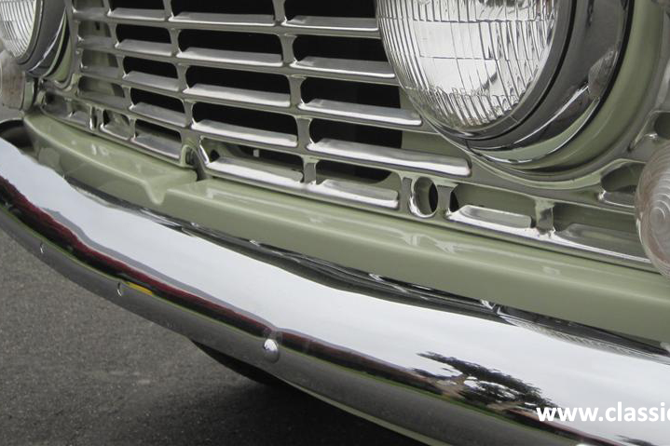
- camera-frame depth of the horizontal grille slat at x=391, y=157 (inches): 40.6
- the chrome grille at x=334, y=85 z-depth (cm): 113.7
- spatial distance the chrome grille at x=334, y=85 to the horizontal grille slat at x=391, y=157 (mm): 125
